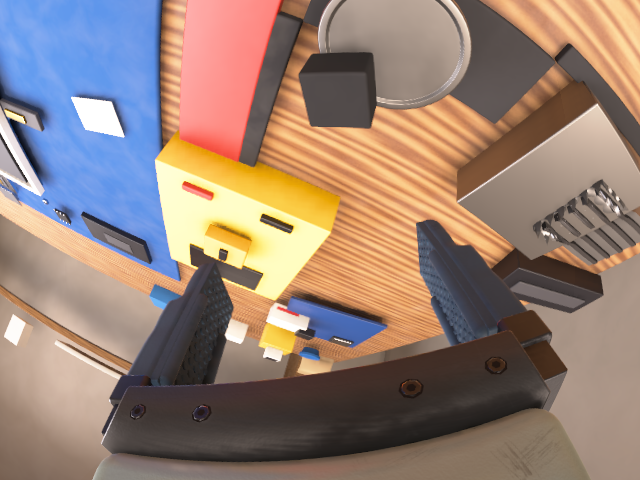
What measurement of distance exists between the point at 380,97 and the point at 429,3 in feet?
0.24

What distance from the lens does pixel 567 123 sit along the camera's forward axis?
0.590 ft

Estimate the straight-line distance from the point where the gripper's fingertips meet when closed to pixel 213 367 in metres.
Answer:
0.07

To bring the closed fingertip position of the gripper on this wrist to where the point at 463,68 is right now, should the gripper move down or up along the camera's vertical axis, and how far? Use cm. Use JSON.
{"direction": "up", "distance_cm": 11.7}

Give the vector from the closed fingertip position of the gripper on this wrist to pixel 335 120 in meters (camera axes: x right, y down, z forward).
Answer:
(0.010, -0.087, 0.038)

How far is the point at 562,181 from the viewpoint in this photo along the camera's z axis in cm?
22.0

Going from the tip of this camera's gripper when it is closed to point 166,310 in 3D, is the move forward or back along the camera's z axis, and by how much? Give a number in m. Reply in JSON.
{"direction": "back", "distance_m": 0.036}

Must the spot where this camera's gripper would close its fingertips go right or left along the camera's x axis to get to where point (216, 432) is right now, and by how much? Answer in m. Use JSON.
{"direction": "left", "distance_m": 0.020}

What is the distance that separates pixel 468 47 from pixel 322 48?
0.09m

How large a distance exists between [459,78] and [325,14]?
0.09 meters

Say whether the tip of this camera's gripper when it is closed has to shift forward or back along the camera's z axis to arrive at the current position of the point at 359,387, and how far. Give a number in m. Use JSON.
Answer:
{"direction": "back", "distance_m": 0.094}

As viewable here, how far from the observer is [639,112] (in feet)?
0.56

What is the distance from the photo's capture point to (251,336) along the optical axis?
127.2cm

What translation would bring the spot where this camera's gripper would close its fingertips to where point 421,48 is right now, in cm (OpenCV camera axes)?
(6.1, -12.7, 1.1)

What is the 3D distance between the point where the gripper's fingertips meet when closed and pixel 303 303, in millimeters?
538

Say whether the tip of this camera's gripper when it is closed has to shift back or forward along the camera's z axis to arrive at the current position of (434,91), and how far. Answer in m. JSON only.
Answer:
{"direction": "forward", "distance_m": 0.033}

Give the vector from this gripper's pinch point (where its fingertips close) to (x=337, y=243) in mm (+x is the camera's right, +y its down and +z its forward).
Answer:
(27, -8, 336)

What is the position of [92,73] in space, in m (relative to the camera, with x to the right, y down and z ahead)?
(-0.267, -0.196, 0.282)

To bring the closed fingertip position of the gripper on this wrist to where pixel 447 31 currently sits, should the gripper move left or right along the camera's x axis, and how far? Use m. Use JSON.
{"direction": "right", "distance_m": 0.073}

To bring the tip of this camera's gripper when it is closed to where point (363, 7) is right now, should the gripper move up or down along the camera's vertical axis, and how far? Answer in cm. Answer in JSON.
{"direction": "up", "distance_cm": 14.5}
